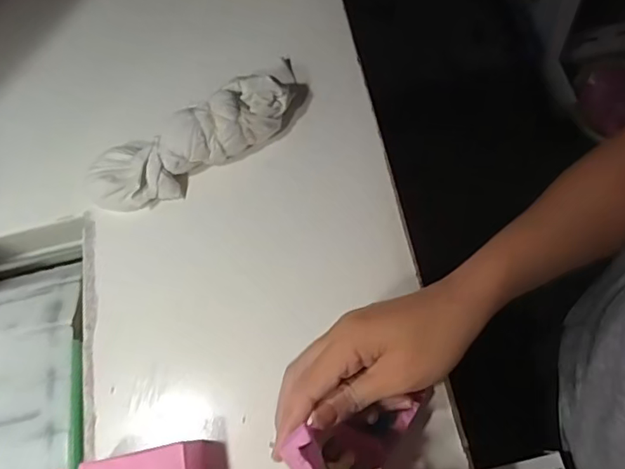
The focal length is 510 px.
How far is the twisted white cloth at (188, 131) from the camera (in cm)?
42.7
